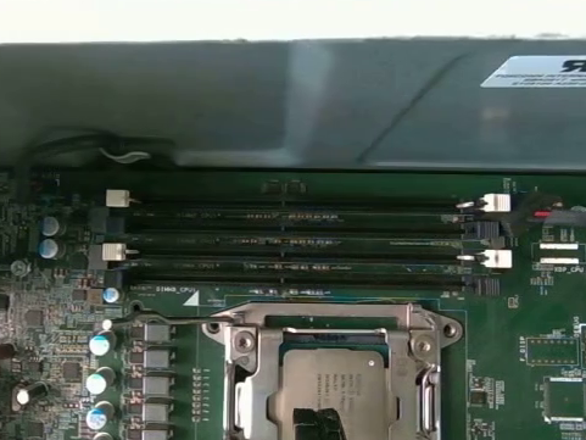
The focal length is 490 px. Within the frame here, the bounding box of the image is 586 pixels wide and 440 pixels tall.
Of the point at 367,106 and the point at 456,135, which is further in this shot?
the point at 456,135

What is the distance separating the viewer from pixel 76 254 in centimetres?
19.3

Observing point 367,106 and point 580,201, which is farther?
point 580,201

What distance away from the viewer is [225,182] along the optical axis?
0.198 meters

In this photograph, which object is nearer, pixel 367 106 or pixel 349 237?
pixel 367 106

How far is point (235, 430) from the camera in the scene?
18.8cm

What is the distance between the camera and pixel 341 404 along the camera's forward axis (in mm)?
187

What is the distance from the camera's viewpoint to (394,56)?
87 millimetres

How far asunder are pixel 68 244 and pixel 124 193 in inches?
1.56

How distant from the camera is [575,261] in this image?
0.661 feet

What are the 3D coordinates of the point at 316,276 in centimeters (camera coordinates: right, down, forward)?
(0.9, 2.2, 19.5)

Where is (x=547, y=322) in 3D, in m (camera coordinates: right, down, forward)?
(0.101, 0.040, 0.200)

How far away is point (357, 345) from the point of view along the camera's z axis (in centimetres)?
19.1

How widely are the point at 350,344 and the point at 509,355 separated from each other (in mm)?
64

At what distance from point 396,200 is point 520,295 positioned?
0.203 feet

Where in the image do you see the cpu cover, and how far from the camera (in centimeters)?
(252, 390), 18.4 centimeters

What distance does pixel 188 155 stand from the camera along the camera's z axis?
192 mm

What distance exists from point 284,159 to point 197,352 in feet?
0.279
